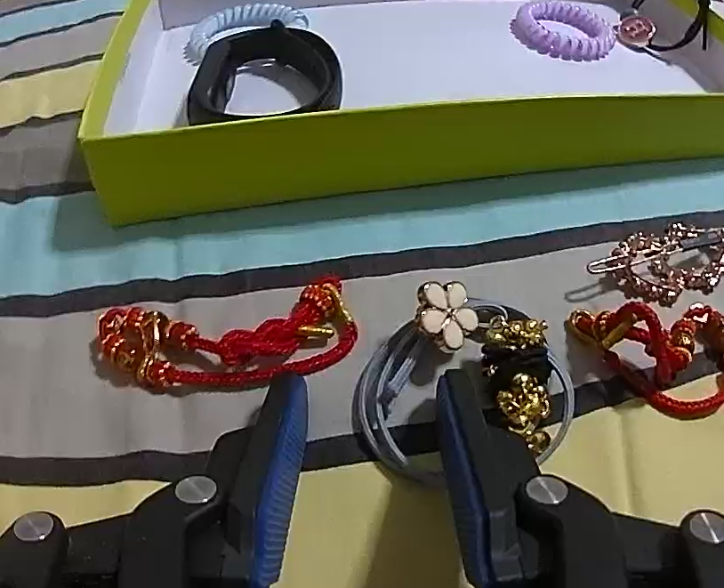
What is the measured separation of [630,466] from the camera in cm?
11.7

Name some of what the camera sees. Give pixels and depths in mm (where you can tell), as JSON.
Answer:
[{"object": "flower charm", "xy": [450, 326], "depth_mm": 129}, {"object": "green box", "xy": [437, 148], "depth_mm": 159}, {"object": "black fitness band", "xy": [263, 76]}]

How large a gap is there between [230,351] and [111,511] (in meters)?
0.049

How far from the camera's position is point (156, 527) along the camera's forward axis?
0.072 m

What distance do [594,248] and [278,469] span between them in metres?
0.118

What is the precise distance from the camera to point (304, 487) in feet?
0.385

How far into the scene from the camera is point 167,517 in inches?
2.92

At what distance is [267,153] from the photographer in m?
0.150

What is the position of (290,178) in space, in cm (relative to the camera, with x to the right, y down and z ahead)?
(-2.1, -3.4, 15.9)

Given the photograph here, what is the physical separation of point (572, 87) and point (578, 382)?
0.462 ft

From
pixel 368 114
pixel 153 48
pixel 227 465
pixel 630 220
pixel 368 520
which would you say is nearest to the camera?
pixel 227 465

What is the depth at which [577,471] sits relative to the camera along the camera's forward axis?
11.8 cm

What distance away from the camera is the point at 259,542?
7.5 centimetres

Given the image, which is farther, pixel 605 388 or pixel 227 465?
pixel 605 388

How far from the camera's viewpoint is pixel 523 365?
0.414ft

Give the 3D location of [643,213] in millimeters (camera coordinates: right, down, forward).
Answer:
(96, -26, 168)

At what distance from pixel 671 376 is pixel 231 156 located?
0.136m

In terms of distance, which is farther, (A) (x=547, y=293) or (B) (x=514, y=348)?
(A) (x=547, y=293)
